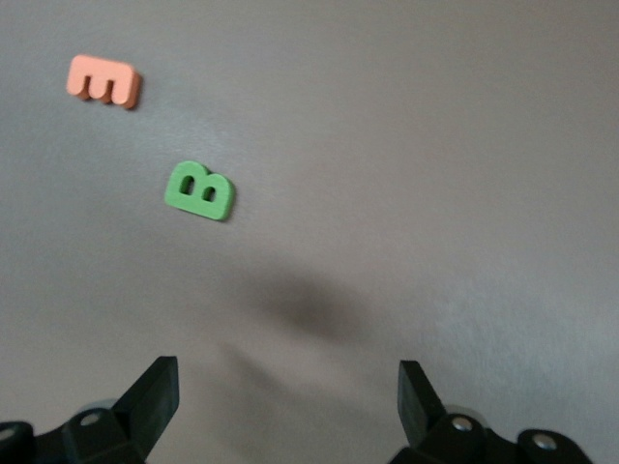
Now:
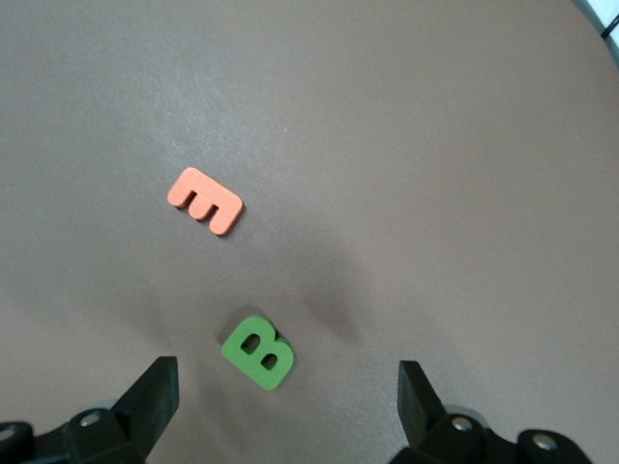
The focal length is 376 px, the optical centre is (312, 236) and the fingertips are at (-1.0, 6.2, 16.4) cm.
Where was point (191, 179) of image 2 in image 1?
[81, 65]
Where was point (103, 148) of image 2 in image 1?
out of view
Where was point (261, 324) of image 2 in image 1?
[191, 165]
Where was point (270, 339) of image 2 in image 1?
[202, 174]
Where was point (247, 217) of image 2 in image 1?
[146, 83]
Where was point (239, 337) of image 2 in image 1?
[176, 184]
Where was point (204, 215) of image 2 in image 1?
[104, 92]
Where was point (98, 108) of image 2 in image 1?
out of view
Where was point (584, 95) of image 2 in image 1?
out of view
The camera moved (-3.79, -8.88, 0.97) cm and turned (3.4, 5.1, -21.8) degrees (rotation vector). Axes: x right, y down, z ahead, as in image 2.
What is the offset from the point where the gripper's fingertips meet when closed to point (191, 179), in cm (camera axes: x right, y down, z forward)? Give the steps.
In image 1: (81, 65)
Lens distortion: small
Without the rotation = (81, 65) rotated by (-3.4, -5.1, 21.8) degrees = (121, 2)
Disparity in y = 2 - 179 = -177 px
Pixels from centre = 2 - 236 = -234 px
Depth = (focal length × move down - pixels from centre × move ahead) / disparity = (376 × (-8.88) - (-234) × 0.97) / (-177) = (-3338.88 - (-226.98)) / (-177) = -3111.9 / (-177) = 17.6 cm
Right of the camera = (x - centre x) × depth / focal length = (191 - 312) × 17.6 / 376 = -5.7 cm
Down from the camera = (y - centre y) × depth / focal length = (179 - 236) × 17.6 / 376 = -2.7 cm
Offset = (right, down, depth) - fingertips = (-5.7, -2.7, 17.6) - (-1.0, 6.2, 16.4) = (-4.7, -8.9, 1.2) cm
Between the fingers? no
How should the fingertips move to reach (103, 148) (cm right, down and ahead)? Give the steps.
In image 1: out of view, so can't triangulate
Estimated depth ≈ 17.8 cm
Right of the camera = (x - centre x) × depth / focal length = (103 - 312) × 17.8 / 376 = -9.9 cm
Down from the camera = (y - centre y) × depth / focal length = (148 - 236) × 17.8 / 376 = -4.2 cm
Offset = (right, down, depth) - fingertips = (-9.9, -4.2, 17.8) - (-1.0, 6.2, 16.4) = (-8.9, -10.4, 1.4) cm
Between the fingers? no
